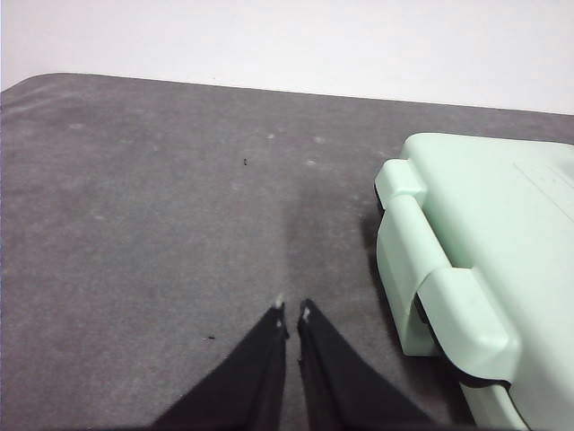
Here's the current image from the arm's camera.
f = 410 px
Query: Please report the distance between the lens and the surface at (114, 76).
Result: 0.663 m
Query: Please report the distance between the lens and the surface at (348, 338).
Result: 0.263 m
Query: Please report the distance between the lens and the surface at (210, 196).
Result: 0.388 m
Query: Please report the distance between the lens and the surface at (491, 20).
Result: 0.641 m
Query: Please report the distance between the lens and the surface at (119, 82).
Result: 0.647 m
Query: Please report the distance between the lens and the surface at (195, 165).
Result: 0.437 m
